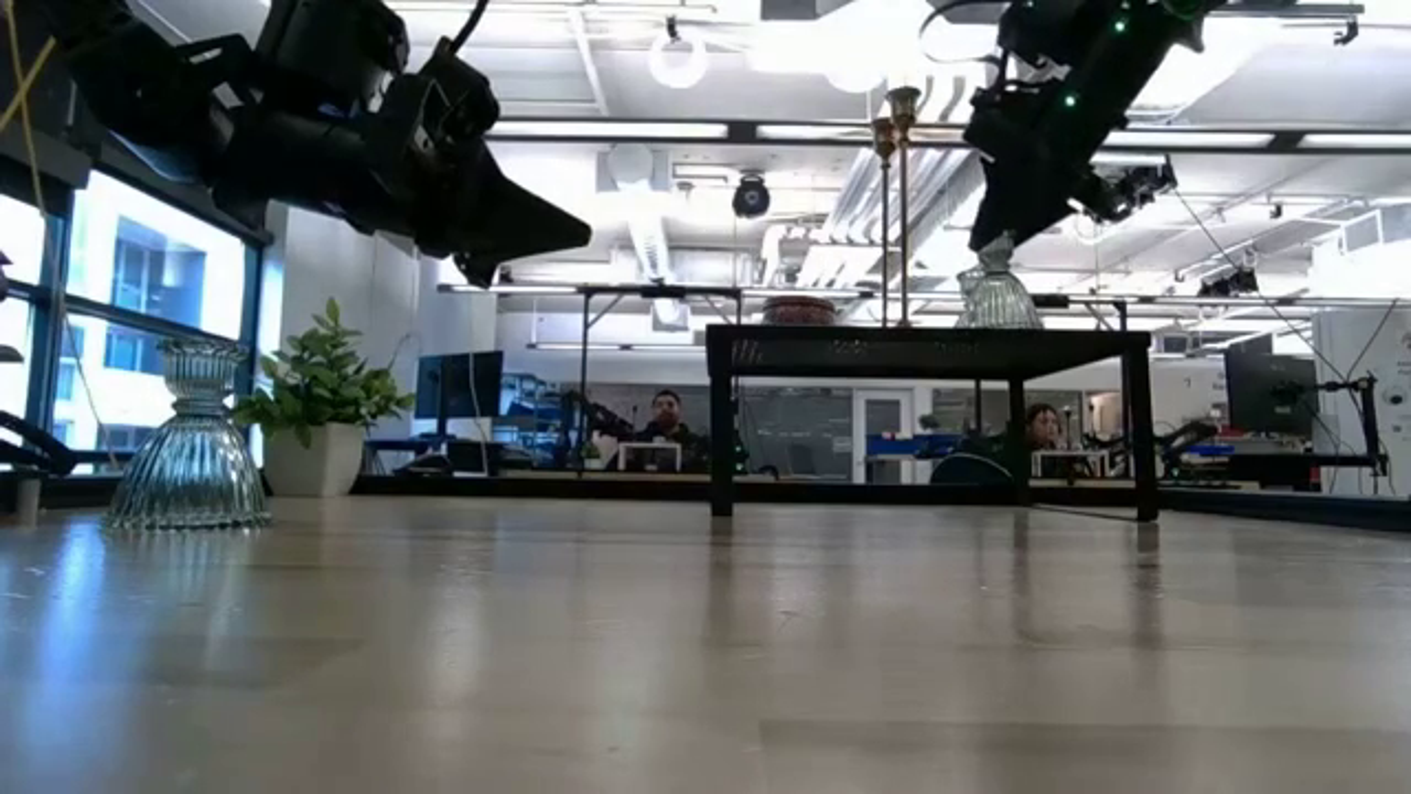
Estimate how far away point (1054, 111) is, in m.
0.579
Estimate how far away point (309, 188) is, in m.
0.416
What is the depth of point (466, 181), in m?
0.402
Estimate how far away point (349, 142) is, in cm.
41.2
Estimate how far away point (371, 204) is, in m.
0.416
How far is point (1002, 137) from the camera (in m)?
0.544
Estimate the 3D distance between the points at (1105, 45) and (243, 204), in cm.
61.4
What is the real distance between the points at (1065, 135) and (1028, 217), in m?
0.084
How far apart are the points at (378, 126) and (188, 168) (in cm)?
17.1
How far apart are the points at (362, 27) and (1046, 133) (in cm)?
50.6
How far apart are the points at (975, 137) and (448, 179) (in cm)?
39.6
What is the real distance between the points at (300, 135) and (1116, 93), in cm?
57.4
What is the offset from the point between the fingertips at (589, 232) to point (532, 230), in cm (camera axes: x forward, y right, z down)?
-1.4, -3.1, 0.2
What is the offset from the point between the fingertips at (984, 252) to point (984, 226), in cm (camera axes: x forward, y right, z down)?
-2.9, -1.1, -1.7
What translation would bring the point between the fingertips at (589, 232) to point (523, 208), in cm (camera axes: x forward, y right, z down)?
-1.3, -3.7, -1.1
